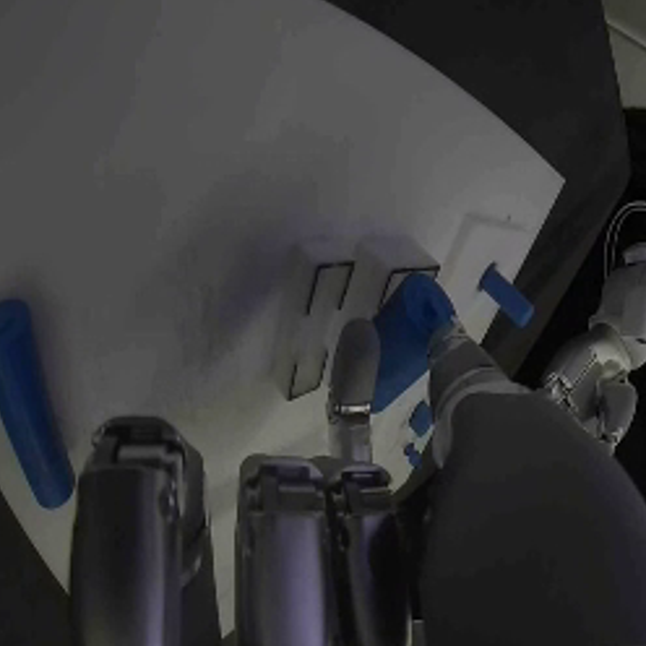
Point <618, 300> is it farther from camera than point <207, 316>?
yes
Estimate the distance between the camera and point <290, 311>. Give it in mm.
approx. 140 millimeters
How far from the camera would you say point <365, 53> is (mm)?
approx. 103 millimeters
